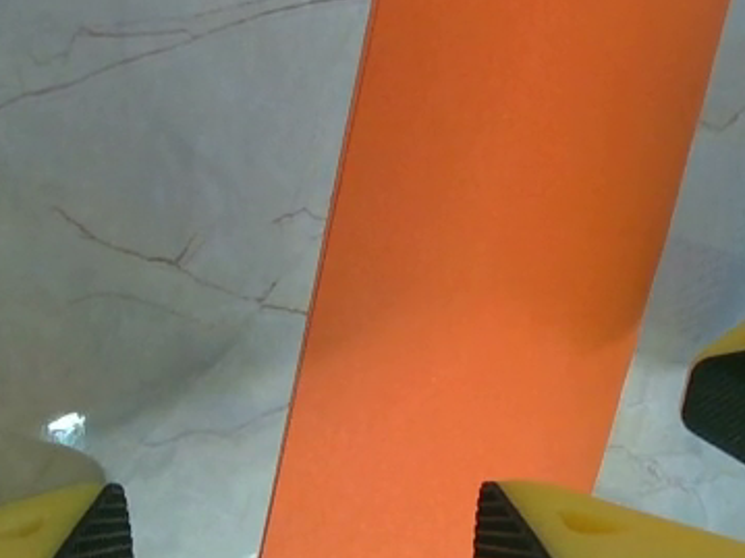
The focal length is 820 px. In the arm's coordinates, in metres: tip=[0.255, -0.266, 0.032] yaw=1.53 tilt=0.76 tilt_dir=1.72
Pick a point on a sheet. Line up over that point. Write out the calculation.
Sheet: at (534, 129)
Spot straight below the gripper: (219, 466)
Gap right in the image ≈ 0.063 m
Gap up in the image ≈ 0.034 m
Image right, in the arm's axes = (cos(yaw), sin(yaw)) = (cos(1.53), sin(1.53)) = (0.041, 0.999)
Image up, in the arm's axes = (-sin(yaw), cos(yaw)) = (-0.999, 0.041)
Move = gap right · image right + gap up · image up = 0.063 · (0.041, 0.999) + 0.034 · (-0.999, 0.041) = (-0.031, 0.064) m
New position = tip + move = (0.255, -0.266) + (-0.031, 0.064) = (0.224, -0.202) m
Length of the move = √((-0.031)² + 0.064²) = 0.071 m
Lined up before moving (within 0.02 m)? 0.071 ≥ 0.02, so no
